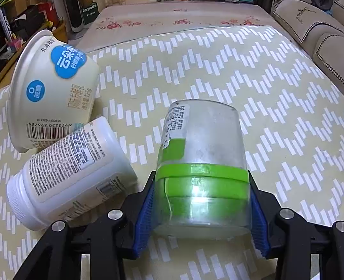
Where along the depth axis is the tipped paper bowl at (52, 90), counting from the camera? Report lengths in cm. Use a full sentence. The camera is separated from the tipped paper bowl at (52, 90) by 9.5 cm.
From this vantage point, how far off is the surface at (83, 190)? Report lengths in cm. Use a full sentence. The surface at (83, 190) has a depth from the camera of 9.1 cm.
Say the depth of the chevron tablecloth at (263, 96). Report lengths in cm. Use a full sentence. From the lens, the chevron tablecloth at (263, 96) is about 16.5 cm away.
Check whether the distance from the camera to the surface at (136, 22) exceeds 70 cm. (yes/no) yes
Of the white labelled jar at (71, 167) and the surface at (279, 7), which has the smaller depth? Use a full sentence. In the comparison between the white labelled jar at (71, 167) and the surface at (279, 7), the closer to the camera is the white labelled jar at (71, 167).
